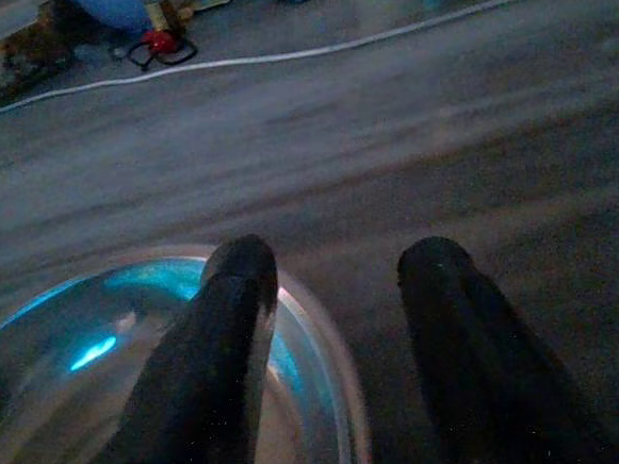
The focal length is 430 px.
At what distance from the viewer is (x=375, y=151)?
7.68 inches

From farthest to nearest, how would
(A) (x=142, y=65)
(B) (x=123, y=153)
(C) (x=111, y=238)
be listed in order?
(A) (x=142, y=65), (B) (x=123, y=153), (C) (x=111, y=238)

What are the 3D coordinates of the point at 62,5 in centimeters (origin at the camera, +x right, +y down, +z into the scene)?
(-25.2, -23.1, 43.3)

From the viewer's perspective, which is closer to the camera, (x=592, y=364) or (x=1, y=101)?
(x=592, y=364)

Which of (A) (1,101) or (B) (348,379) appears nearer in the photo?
(B) (348,379)

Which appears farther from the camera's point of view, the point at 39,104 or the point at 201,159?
the point at 39,104

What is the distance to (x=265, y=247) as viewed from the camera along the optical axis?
10.1 centimetres

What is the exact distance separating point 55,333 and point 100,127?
191mm

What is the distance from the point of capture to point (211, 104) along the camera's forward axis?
281mm

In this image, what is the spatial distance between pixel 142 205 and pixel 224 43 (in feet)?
0.66

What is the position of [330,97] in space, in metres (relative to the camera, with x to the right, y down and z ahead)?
(0.012, -0.076, 0.243)

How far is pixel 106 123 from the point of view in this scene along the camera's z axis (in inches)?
12.23

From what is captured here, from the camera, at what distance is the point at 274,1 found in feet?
1.30

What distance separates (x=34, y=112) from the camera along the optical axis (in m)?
0.38

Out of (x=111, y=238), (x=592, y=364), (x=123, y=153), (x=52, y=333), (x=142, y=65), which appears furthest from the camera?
(x=142, y=65)

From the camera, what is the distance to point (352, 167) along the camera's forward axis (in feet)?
0.63

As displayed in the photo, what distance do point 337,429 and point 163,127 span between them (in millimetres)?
230

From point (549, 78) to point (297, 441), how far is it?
18.8 centimetres

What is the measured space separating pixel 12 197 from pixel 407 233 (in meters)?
0.25

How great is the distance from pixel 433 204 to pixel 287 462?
0.332ft

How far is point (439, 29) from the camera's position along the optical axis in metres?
0.26

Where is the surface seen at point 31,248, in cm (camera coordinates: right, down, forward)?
(-14.2, 0.8, 21.7)

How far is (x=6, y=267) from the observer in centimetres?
20.9
